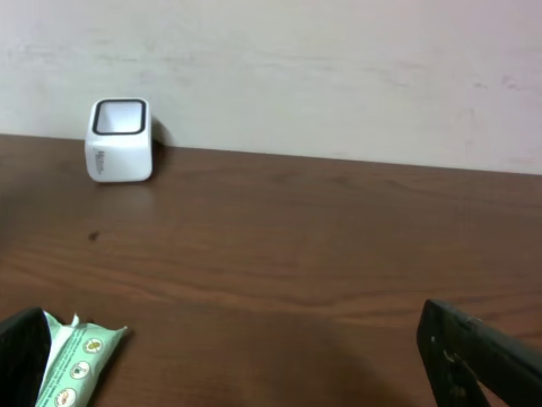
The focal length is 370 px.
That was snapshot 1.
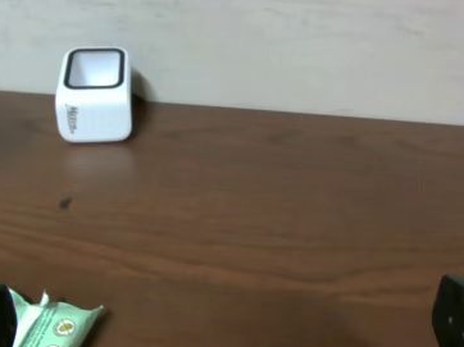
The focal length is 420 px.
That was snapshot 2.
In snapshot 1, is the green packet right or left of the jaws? Left.
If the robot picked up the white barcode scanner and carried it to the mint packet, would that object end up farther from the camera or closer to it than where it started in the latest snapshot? Closer.
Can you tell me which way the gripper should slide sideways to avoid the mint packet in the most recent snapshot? Right.
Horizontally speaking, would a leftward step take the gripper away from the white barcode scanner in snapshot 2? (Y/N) N.
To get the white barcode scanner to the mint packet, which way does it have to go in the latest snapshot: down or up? Down.
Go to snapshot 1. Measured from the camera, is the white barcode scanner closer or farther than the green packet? Farther.
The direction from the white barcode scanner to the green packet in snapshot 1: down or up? Down.
